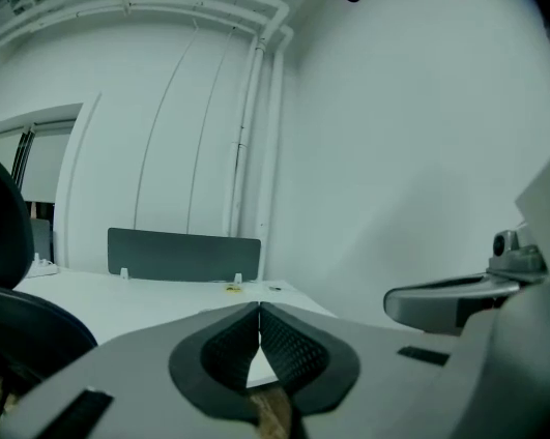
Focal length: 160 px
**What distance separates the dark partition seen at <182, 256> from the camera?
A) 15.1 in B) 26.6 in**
B)

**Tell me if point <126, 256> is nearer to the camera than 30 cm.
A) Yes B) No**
B)

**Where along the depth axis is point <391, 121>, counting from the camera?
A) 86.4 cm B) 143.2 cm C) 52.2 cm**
C)

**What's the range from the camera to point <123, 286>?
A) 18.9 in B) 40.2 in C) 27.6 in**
A)

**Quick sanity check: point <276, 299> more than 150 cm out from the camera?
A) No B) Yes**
A)

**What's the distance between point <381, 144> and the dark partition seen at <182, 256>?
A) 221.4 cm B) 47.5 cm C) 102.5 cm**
C)

